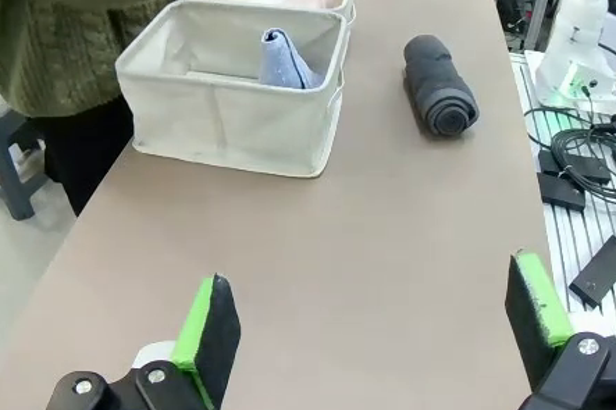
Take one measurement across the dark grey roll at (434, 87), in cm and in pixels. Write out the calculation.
Real span ≈ 8.1 cm
Edges: (412, 100), (458, 74)
Apparent span = √((458 − 412)² + (100 − 74)²) = 53 px
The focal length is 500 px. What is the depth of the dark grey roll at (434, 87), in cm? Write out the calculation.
Distance from the camera = focal length × real span ÷ apparent span = 500 × 8.1 ÷ 53 = 76.4 cm
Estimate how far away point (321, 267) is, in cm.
56.0
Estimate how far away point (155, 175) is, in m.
0.656
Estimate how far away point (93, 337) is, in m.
0.470
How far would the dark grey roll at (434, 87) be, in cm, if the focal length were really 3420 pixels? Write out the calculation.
Distance from the camera = focal length × real span ÷ apparent span = 3420 × 8.1 ÷ 53 = 522.7 cm
